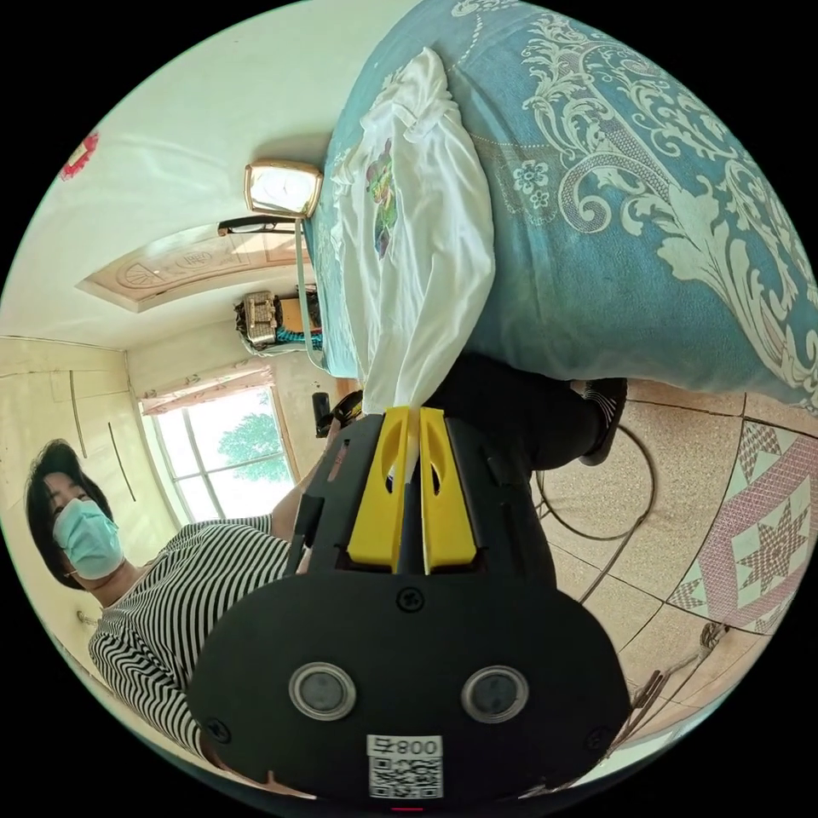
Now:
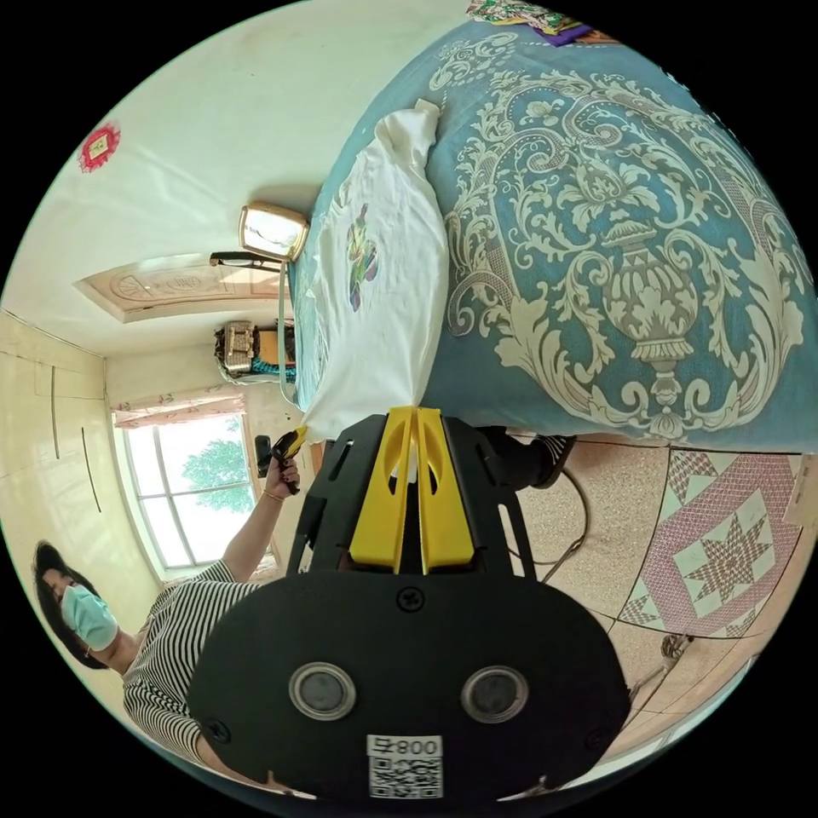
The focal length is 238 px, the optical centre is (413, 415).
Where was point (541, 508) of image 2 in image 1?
[603, 478]
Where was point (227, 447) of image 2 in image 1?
[260, 420]
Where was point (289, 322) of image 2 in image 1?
[310, 287]
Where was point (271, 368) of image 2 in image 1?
[296, 336]
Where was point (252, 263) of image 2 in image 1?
[264, 227]
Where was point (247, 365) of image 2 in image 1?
[271, 336]
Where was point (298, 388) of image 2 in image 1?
[327, 353]
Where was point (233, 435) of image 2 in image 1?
[265, 408]
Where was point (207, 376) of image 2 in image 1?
[231, 351]
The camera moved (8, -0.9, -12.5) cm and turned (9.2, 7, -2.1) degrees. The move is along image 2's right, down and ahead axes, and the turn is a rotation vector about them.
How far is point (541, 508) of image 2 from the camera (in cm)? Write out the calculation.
In image 1: (603, 478)
Lens distortion: too large to triangulate
Depth by eye ≈ 82.9 cm
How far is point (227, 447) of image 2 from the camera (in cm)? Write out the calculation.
In image 1: (260, 420)
Lens distortion: too large to triangulate
Depth by eye ≈ 305.3 cm
